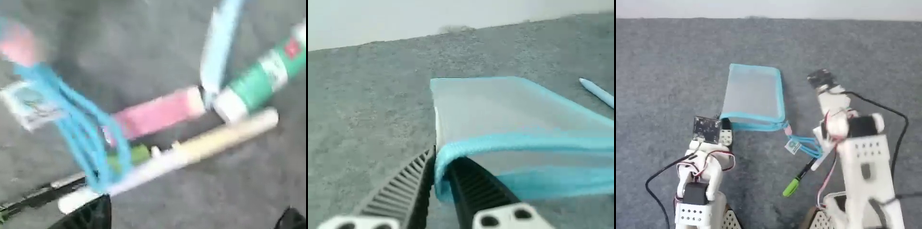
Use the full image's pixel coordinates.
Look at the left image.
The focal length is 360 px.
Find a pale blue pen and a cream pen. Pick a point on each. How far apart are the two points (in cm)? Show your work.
Pale blue pen: pixel (224, 31), depth ≈ 21.5 cm
Cream pen: pixel (201, 146), depth ≈ 21.9 cm
Gap in the image plane ≈ 7.0 cm
Depth gap = 21.9 − 21.5 = 0.4 cm
Distance = √(gap in the image plane² + depth gap²) = √(7.0² + 0.4²) = 7.0 cm
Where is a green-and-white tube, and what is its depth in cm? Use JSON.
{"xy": [272, 63], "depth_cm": 21.2}
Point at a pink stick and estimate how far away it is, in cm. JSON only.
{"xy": [156, 114], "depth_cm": 21.0}
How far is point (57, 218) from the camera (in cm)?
22.8
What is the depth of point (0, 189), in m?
0.222
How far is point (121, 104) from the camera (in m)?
0.218
